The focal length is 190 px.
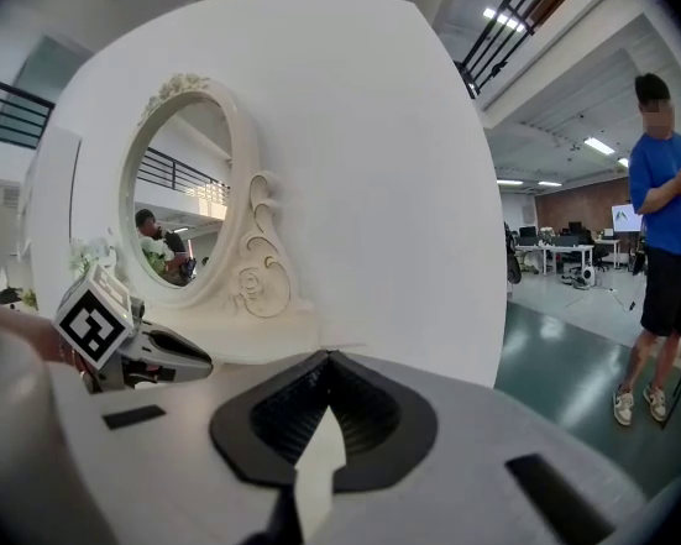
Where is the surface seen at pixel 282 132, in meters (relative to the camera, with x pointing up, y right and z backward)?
(0.340, -0.139, -0.371)

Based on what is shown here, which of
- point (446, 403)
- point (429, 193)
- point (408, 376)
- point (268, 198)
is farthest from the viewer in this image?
point (429, 193)

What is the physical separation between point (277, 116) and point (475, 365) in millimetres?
880

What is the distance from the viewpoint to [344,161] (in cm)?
38.9

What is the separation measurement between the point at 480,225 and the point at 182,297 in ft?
2.579

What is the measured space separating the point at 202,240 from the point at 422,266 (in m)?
0.543

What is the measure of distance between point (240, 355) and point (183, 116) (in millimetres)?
687

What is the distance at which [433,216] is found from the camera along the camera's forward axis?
413 mm

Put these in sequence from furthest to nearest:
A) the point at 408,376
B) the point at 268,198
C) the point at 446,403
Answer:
1. the point at 268,198
2. the point at 408,376
3. the point at 446,403

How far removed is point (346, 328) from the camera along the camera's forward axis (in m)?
0.436

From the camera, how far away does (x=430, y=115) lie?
0.379 metres

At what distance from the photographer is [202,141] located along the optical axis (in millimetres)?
358

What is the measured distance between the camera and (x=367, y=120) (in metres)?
0.376

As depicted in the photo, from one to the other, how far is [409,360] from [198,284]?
55.5 cm

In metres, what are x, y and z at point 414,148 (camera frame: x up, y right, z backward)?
(0.303, 0.188, -0.391)

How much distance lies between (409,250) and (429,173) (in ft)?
0.653

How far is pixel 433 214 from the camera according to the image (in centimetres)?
41.3

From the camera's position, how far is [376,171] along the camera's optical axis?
39.5 centimetres

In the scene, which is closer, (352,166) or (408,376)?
(408,376)

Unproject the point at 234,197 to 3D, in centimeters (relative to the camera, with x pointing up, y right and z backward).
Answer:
(16.0, -22.6, -34.3)

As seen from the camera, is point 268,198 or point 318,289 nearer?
point 268,198

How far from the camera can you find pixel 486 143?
0.395 meters
